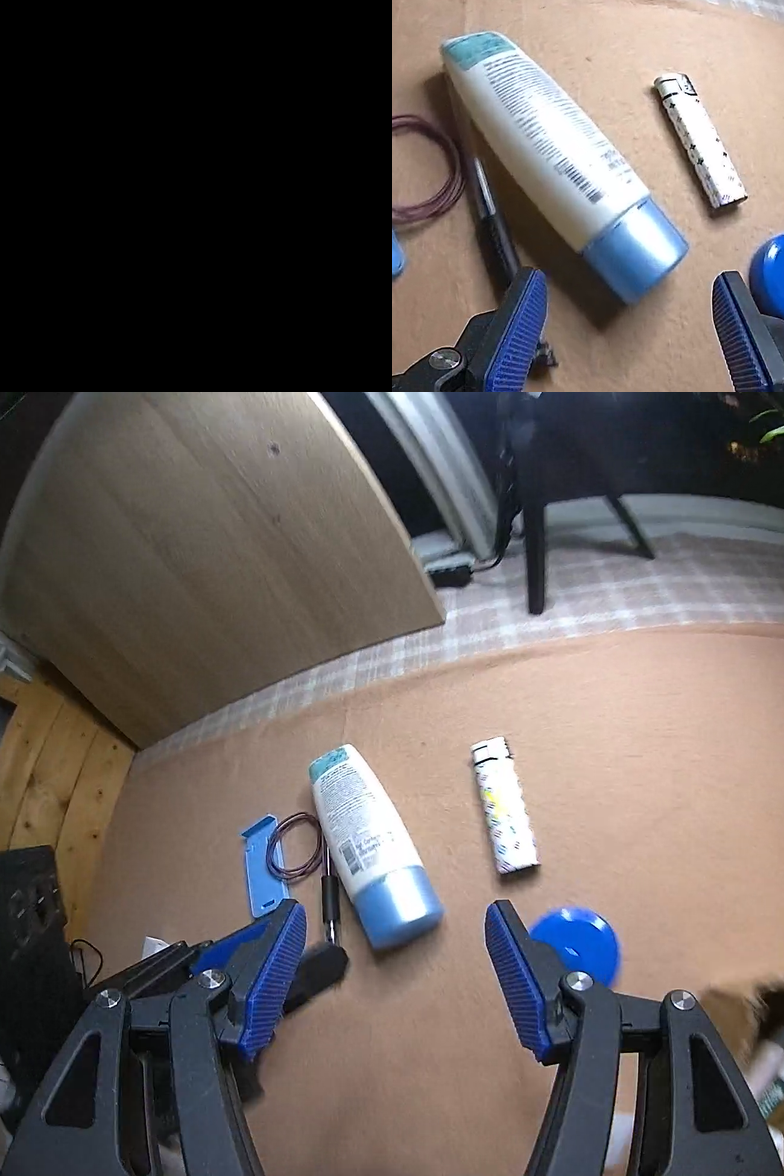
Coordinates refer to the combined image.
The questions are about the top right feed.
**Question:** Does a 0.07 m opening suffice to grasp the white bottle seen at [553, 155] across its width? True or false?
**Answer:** True

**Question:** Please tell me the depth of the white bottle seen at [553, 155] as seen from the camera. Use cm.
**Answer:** Looks like 16.3 cm.

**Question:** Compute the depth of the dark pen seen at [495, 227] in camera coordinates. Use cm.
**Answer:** That's 16.2 cm.

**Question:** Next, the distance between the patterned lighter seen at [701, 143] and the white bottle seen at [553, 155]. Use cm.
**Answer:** Estimated: 9.0 cm.

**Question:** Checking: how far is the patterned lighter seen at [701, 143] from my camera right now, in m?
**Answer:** Looks like 0.223 m.

